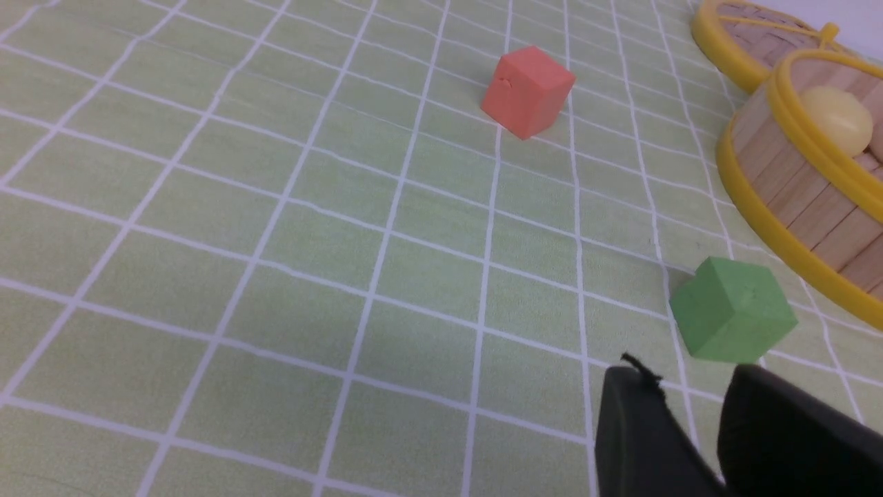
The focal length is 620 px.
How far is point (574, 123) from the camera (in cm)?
40.1
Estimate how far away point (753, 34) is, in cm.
55.9
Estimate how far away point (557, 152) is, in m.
0.37
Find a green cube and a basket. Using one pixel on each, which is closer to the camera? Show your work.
Green cube: at (731, 309), depth ≈ 27.1 cm
Basket: at (804, 192), depth ≈ 35.5 cm
Comparison: 27.1 < 35.5
Answer: green cube
